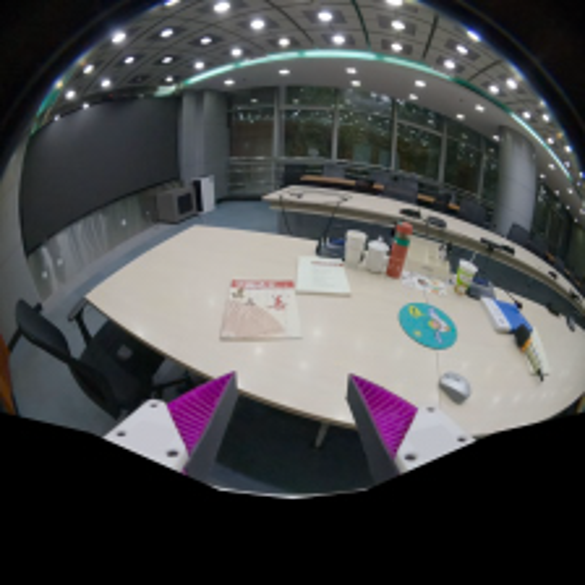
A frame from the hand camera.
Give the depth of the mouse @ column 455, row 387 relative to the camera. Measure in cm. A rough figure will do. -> Roughly 40 cm.
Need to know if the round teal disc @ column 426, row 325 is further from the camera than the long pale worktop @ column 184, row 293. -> no
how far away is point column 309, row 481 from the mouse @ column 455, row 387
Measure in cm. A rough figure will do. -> Estimated: 81 cm.
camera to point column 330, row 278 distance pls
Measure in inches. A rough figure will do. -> It's 32 in away.
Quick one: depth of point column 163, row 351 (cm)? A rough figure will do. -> That's 51 cm.
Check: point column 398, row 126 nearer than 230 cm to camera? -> no
